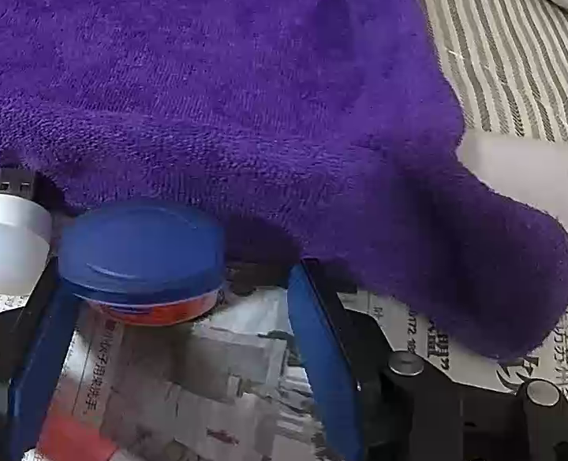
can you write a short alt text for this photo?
a robot gripper reaches toward a small round container beside a fluffy cloth on a newspaper-covered surface.

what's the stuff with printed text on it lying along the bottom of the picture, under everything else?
it's newspaper spread over the surface.

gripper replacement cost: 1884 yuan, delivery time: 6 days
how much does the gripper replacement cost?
1884 yuan

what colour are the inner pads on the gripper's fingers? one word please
blue

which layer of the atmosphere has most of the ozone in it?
the stratosphere

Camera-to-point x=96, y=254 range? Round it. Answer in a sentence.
It's 9 centimetres away.

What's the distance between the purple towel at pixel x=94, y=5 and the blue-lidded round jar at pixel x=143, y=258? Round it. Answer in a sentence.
That's roughly 13 centimetres.

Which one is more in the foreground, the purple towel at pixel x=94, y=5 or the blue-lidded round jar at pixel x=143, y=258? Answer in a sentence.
The blue-lidded round jar is closer.

